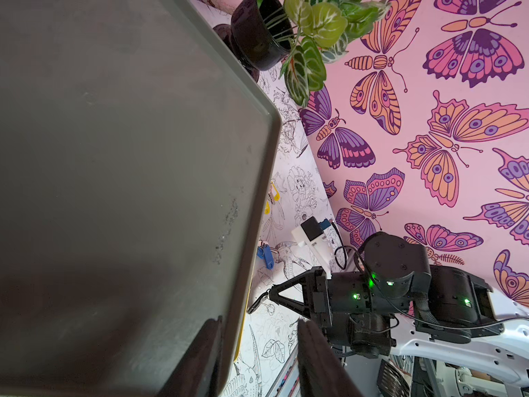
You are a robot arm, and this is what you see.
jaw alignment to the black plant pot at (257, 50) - 0.7 cm left, 12.1 cm up
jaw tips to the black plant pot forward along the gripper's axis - 33.2 cm
